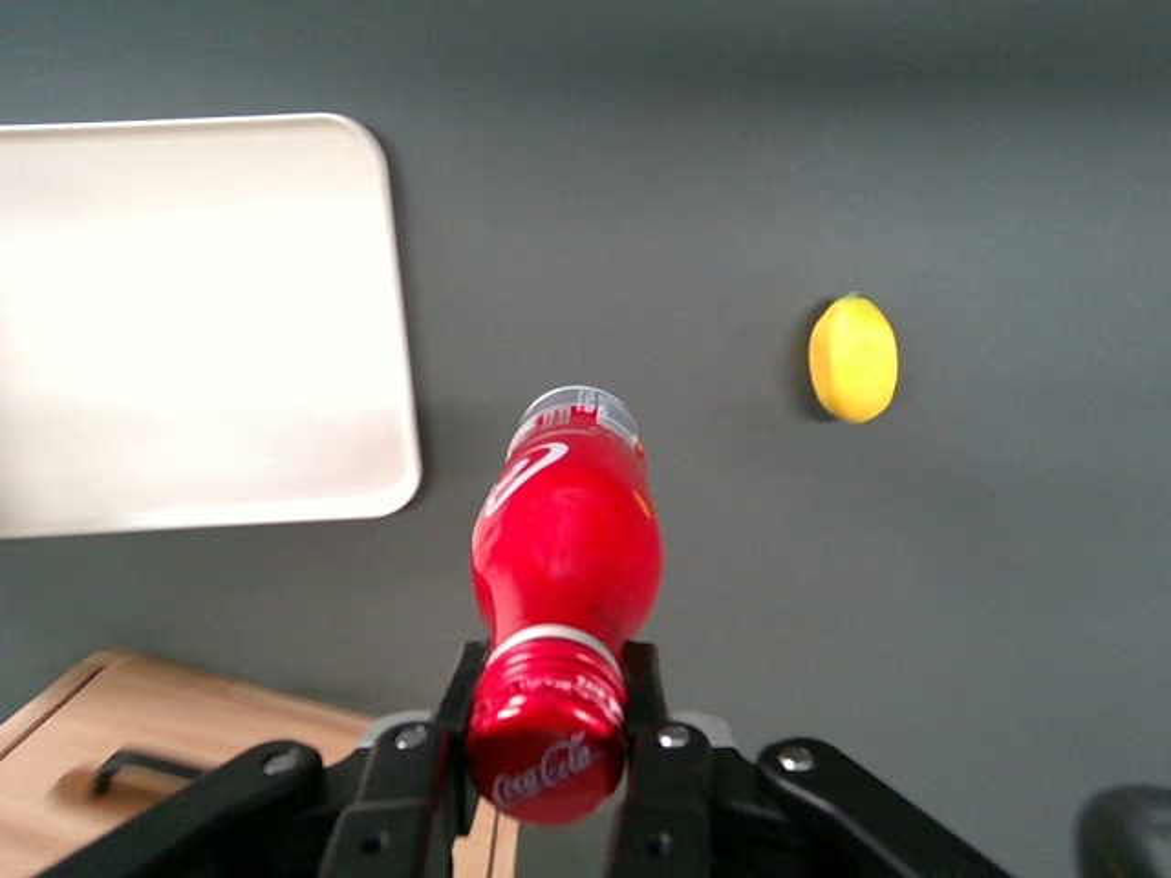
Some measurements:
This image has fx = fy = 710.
**Question:** the lemon how wide
(Unit: millimeters)
**Answer:** around 55 millimeters

**Question:** Give me the depth of the lemon. (Unit: millimeters)
**Answer:** around 452 millimeters

**Question:** I'd like the real length of the lemon, please. (Unit: millimeters)
**Answer:** around 86 millimeters

**Question:** Give me the direct distance from the coke bottle near x=568, y=556 to the lemon near x=851, y=342. (Unit: millimeters)
**Answer:** around 358 millimeters

